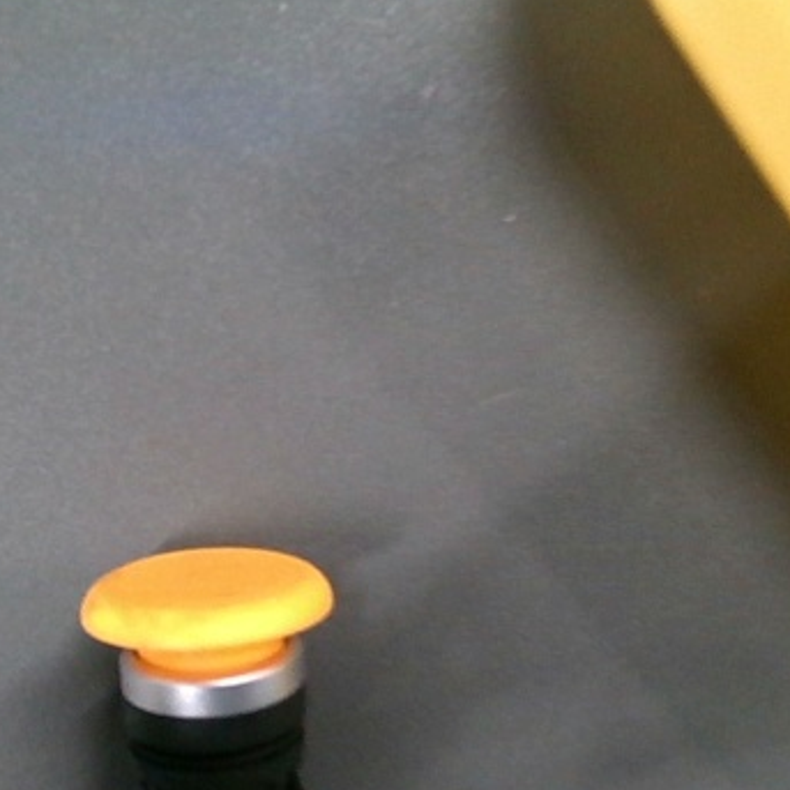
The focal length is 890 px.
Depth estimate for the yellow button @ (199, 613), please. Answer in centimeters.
13.1
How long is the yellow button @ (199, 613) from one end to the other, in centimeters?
3.7
